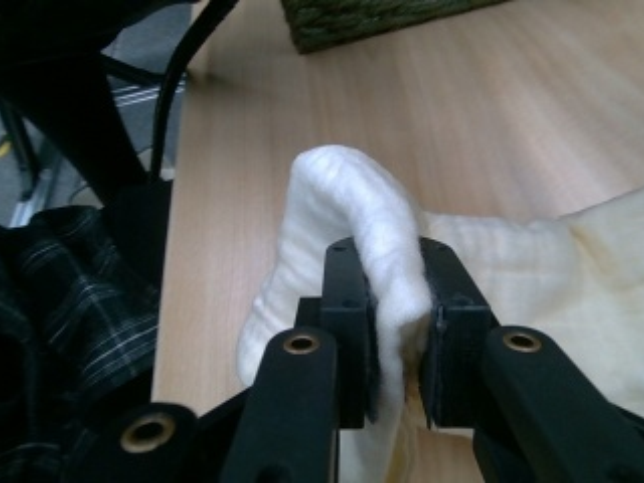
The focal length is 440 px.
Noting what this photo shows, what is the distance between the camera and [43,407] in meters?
0.25

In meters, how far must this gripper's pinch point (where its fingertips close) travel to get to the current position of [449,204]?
0.10

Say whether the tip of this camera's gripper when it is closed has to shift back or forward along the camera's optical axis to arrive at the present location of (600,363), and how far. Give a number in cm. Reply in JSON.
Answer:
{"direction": "forward", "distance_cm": 3.4}

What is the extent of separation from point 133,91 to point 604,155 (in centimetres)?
145.6

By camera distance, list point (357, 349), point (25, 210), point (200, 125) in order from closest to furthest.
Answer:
point (357, 349), point (200, 125), point (25, 210)

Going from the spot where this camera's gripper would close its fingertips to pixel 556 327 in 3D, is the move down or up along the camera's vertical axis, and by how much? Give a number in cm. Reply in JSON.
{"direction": "down", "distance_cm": 2.6}

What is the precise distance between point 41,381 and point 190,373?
4.74 inches

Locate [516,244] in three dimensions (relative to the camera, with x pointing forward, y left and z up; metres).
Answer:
(0.170, -0.078, -0.001)

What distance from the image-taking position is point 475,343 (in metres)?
0.07

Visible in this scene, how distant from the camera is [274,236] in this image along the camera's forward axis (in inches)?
8.39

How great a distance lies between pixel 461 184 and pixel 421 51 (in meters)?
0.10

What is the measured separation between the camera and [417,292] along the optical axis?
78 mm

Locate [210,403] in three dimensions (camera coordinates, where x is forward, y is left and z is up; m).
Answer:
(0.177, 0.044, -0.065)

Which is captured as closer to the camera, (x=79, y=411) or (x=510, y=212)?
(x=510, y=212)

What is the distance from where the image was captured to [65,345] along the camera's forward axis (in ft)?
0.86

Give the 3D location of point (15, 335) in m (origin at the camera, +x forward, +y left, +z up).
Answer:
(0.197, 0.133, -0.041)

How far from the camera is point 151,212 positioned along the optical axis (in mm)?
328

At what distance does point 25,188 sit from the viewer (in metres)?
1.25

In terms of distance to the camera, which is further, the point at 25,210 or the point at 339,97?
the point at 25,210

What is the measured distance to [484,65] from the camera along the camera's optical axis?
0.24 m

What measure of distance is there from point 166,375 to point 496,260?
0.14m

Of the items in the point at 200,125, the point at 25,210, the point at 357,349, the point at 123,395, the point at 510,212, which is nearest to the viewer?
the point at 357,349

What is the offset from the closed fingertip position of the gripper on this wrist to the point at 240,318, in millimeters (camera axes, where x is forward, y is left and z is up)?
(83, 51, -27)

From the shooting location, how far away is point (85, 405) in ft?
0.78

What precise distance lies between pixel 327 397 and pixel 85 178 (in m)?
0.50

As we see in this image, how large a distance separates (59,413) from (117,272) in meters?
0.09

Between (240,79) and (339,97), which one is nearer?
(339,97)
